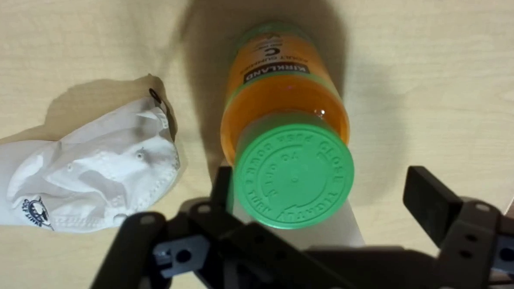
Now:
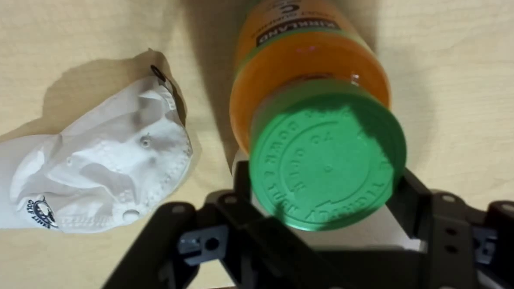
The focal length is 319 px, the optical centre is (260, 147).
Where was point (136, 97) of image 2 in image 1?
[133, 115]
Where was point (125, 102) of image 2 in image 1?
[124, 119]
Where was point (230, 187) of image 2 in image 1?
[208, 195]
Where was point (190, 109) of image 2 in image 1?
[180, 127]
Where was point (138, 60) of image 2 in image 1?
[138, 83]
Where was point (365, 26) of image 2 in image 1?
[335, 71]
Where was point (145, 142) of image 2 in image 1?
[139, 155]
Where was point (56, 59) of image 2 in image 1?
[64, 76]
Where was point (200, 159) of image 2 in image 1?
[186, 172]
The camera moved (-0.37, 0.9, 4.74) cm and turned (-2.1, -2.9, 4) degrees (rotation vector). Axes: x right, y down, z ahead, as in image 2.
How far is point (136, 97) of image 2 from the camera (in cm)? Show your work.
In image 1: (133, 115)
Lens distortion: small
Without the rotation = (133, 115) rotated by (2.1, 2.9, -4) degrees = (149, 112)
Shift in y = 112 - 97 = 15 px
Pixels from centre = 112 - 147 = -35 px
Depth = (focal length · move down - pixels from centre · move ahead) / shift = (319 · 0.9 - (-35) · 4.74) / 15 = (287.1 - (-165.9)) / 15 = 453 / 15 = 30.2 cm
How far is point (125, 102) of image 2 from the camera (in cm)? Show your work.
In image 1: (124, 119)
Lens distortion: small
Without the rotation = (124, 119) rotated by (2.1, 2.9, -4) degrees = (140, 117)
Shift in x = 140 - 125 = 15 px
Pixels from centre = 140 - 260 = -120 px
Depth = (focal length · move right - pixels from centre · move ahead) / shift = (319 · (-0.37) - (-120) · 4.74) / 15 = (-118.03 - (-568.8)) / 15 = 450.77 / 15 = 30.1 cm
